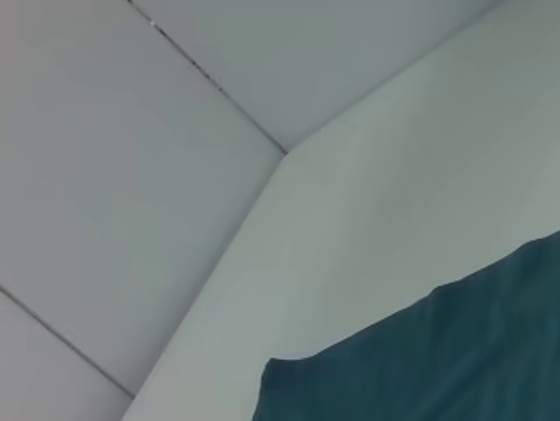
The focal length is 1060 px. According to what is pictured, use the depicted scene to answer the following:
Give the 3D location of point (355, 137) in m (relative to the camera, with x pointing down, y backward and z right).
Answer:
(-0.080, -1.168, 0.083)

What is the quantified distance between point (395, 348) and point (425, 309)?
0.033 meters

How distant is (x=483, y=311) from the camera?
64.7 centimetres

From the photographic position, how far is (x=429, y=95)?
41.93 inches

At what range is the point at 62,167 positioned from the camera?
46.40 inches

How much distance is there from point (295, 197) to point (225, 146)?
0.167 m

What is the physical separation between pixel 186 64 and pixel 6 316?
0.395 meters

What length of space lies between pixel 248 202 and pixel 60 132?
9.52 inches

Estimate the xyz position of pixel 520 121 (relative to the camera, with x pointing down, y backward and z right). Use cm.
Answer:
(-7.0, -82.5, 18.9)

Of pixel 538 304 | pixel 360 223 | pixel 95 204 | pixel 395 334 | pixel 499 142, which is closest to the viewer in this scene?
pixel 538 304

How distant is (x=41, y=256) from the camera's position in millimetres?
1133

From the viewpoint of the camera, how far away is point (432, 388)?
62.9cm

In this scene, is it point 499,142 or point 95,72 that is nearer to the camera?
point 499,142

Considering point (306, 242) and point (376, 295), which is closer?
point (376, 295)

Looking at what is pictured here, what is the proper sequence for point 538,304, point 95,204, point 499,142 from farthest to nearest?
1. point 95,204
2. point 499,142
3. point 538,304

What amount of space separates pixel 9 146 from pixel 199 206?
22.7cm

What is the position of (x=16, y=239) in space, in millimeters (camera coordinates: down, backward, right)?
(30, -1125, -272)

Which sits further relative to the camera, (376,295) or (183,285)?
(183,285)

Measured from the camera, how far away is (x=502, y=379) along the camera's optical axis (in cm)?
57.4

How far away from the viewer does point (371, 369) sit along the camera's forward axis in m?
0.713

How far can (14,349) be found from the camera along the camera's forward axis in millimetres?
1087

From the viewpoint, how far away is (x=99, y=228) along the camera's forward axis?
1.179 metres

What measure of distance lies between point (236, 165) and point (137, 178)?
0.136 m
